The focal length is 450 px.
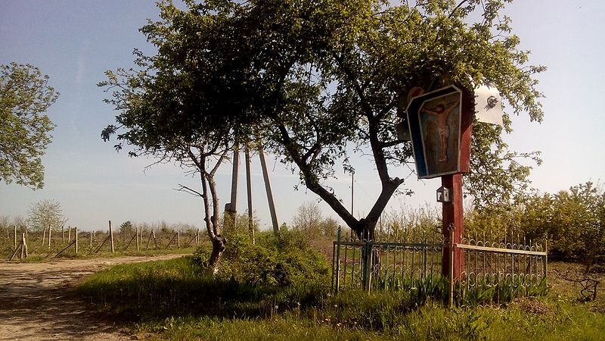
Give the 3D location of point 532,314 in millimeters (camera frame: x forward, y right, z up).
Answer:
(7355, 3753, -2343)

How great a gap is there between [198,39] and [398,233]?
19.3 ft

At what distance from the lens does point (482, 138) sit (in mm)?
9852

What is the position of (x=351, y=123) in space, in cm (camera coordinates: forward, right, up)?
(1017, 110, 105)

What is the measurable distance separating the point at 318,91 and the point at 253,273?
5.26 m

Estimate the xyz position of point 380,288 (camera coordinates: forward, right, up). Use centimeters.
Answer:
(826, 142, -216)

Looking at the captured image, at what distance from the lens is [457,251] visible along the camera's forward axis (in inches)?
294

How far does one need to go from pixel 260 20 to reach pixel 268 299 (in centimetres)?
592

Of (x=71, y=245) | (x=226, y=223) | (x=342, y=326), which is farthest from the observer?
(x=71, y=245)

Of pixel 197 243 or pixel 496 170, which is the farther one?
pixel 197 243

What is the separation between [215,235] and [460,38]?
8.88 m

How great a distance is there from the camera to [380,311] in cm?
723

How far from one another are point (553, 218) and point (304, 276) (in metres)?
11.4

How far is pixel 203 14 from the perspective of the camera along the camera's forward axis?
10016 millimetres

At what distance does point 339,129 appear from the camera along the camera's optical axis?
9680mm

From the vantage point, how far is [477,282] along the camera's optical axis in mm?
7555

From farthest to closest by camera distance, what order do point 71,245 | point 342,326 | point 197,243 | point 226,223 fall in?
point 197,243 > point 71,245 > point 226,223 > point 342,326

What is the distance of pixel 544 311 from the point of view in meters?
7.56

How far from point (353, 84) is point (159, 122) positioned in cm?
476

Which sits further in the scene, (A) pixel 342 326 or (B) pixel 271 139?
(B) pixel 271 139

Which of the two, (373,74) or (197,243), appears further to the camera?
(197,243)

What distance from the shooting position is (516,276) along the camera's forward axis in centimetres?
833

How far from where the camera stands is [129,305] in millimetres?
10508
